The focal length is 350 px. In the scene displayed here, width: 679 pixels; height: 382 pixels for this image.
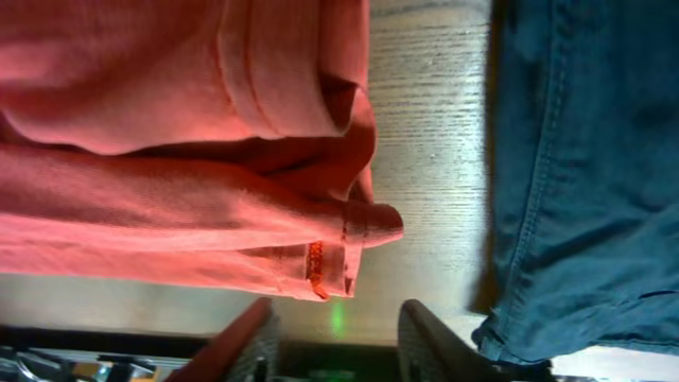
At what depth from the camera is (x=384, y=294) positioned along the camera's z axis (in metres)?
0.220

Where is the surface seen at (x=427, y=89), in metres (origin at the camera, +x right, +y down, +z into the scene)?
(0.026, -0.029, 0.100)

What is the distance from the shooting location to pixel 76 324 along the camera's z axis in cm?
36.1

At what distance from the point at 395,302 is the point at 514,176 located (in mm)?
149

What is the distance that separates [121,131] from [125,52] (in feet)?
0.071

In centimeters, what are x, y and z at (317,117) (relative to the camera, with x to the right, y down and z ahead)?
(-0.4, -1.6, 7.4)

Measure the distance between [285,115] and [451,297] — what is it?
7.15 inches

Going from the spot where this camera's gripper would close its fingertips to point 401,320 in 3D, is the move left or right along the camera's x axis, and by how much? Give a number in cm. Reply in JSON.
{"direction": "right", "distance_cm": 1.8}

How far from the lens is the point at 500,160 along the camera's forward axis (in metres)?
0.106

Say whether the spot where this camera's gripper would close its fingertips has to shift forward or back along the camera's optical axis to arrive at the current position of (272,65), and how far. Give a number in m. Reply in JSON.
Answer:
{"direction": "back", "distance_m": 0.026}

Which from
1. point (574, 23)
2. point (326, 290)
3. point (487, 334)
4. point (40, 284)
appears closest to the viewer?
point (574, 23)

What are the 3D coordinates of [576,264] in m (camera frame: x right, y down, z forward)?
(0.078, 0.024, 0.110)

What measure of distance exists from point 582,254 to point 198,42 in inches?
4.77

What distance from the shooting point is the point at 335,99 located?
0.254 ft

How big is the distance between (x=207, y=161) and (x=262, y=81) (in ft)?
0.148

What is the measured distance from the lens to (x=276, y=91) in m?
0.071

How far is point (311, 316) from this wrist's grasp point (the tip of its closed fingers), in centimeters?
18.6

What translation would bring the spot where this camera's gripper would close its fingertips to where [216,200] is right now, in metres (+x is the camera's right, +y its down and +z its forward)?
(-0.037, -0.032, 0.011)

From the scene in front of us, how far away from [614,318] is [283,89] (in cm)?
19.1

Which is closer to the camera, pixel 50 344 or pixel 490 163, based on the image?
pixel 490 163

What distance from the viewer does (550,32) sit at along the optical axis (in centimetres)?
6.7

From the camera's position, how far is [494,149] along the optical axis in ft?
0.351

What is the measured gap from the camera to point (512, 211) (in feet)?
0.370

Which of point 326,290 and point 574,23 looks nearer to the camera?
point 574,23

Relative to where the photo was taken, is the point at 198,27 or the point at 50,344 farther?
the point at 50,344

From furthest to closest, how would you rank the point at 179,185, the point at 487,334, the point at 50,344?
1. the point at 50,344
2. the point at 487,334
3. the point at 179,185

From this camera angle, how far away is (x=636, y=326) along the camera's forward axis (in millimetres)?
176
